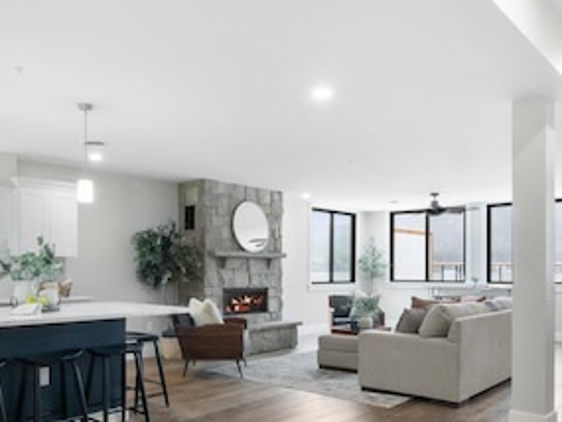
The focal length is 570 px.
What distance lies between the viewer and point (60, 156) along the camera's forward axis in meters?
6.51

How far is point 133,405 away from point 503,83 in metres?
3.83

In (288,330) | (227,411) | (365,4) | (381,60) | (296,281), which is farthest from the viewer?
(296,281)

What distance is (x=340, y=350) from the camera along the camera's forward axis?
643 centimetres

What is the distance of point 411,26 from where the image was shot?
10.4 feet

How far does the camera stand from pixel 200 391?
5.41m

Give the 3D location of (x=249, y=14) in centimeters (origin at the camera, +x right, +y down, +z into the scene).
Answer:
(-17, -101, 307)

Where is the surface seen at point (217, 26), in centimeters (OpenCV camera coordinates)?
(-35, -99, 320)

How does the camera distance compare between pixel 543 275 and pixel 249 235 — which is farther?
pixel 249 235

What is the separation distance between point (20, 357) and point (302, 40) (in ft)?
9.10

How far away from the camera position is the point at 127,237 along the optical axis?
7.62m

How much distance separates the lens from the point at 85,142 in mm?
5768

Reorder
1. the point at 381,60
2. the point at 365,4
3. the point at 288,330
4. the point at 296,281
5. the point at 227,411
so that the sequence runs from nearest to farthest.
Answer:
1. the point at 365,4
2. the point at 381,60
3. the point at 227,411
4. the point at 288,330
5. the point at 296,281

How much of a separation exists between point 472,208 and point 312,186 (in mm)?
3764

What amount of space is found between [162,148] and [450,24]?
369 centimetres

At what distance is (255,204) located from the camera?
875 centimetres

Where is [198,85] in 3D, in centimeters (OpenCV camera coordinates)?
(-60, -88, 415)

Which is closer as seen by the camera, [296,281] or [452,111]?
[452,111]

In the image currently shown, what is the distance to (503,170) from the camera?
7.57 m

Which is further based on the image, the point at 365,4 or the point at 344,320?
the point at 344,320

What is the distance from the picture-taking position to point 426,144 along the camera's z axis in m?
6.08

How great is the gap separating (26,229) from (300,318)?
545cm

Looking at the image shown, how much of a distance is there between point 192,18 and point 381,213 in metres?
9.36
